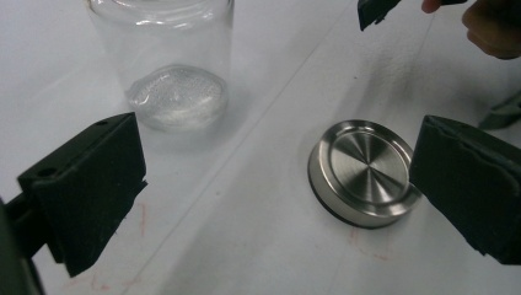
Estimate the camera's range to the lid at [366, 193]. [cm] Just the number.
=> 16.1
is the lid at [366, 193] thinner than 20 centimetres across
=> Yes
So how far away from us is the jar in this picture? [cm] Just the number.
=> 22.3
